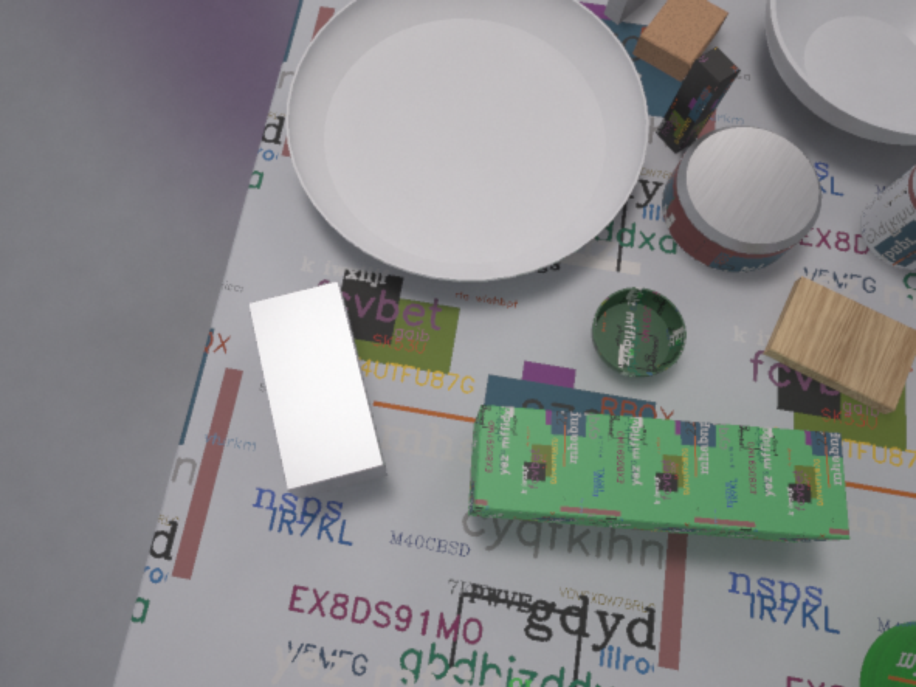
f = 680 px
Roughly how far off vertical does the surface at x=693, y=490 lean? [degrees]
90
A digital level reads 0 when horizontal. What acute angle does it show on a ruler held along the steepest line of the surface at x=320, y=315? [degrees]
0
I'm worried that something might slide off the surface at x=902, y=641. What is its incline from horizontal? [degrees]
84
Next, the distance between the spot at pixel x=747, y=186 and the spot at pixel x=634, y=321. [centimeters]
10.1
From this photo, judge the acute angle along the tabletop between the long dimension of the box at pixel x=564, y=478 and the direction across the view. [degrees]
4
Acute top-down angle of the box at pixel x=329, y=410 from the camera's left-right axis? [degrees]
74
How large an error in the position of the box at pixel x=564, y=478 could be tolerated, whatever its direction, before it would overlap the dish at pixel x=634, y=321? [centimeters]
3.3
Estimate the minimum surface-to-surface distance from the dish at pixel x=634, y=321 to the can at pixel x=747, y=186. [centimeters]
3.8
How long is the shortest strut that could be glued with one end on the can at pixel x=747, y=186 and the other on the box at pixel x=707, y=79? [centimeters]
0.8
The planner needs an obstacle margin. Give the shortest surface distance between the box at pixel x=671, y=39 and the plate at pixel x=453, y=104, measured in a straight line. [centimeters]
2.6
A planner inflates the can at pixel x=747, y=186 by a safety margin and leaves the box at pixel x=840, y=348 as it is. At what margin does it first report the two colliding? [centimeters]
1.7
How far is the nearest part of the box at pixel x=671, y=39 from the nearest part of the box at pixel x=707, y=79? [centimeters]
3.1
